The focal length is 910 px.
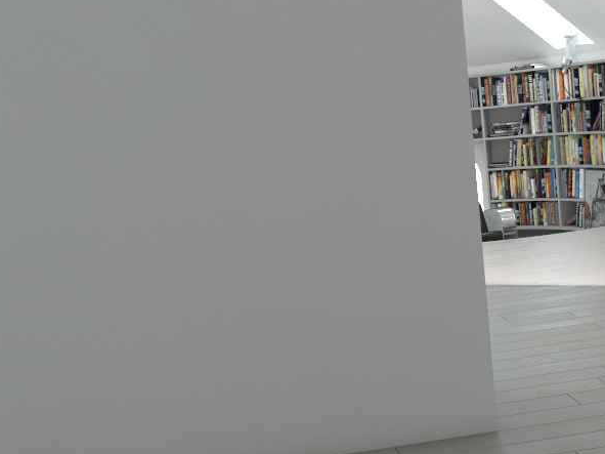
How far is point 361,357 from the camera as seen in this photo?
3037mm

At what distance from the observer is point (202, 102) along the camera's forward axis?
2882 millimetres

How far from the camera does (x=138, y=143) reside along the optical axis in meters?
2.87

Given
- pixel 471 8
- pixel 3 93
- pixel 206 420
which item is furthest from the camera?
pixel 471 8

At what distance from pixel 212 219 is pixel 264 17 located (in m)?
0.66

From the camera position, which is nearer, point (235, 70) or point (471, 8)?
point (235, 70)

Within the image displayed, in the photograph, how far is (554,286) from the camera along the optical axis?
5234mm

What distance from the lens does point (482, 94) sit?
11.1m

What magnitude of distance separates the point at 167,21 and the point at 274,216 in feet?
2.30

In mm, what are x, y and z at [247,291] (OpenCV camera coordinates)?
(-180, 210, 2967)

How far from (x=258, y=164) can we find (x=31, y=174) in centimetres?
71

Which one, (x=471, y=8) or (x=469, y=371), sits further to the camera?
(x=471, y=8)

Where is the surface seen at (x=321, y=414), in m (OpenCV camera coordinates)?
(0.07, 0.63, 3.04)

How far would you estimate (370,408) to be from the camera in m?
3.06

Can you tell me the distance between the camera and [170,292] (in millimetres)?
2941

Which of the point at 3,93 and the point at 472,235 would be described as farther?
the point at 472,235

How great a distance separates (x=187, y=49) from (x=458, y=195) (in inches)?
39.3

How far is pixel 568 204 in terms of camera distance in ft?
35.3

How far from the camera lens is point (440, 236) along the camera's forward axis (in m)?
3.02

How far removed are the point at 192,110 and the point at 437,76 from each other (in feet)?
2.63

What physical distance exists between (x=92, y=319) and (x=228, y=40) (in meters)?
0.99

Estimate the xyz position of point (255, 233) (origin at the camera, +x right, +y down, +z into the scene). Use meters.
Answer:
(-0.15, 0.02, 2.95)

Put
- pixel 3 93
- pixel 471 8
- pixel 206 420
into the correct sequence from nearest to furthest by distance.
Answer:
pixel 3 93 < pixel 206 420 < pixel 471 8
